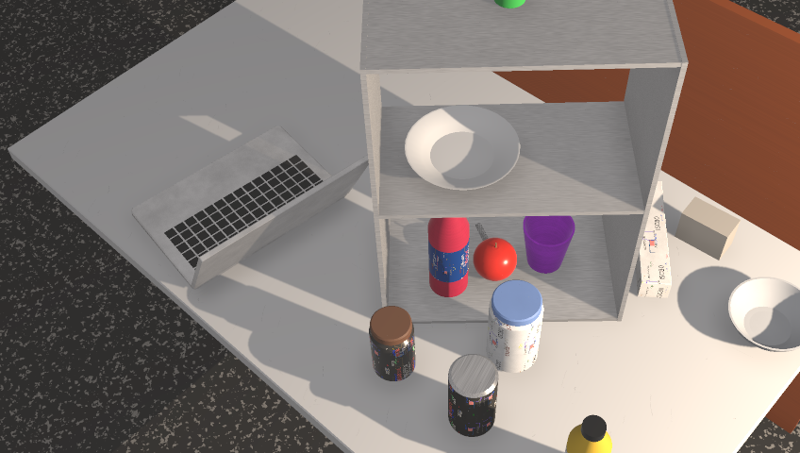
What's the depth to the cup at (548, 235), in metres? 1.53
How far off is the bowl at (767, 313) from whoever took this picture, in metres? 1.46
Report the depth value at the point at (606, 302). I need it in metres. 1.48
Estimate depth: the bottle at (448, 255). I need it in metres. 1.41
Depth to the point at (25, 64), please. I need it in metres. 2.95
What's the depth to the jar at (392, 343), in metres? 1.33
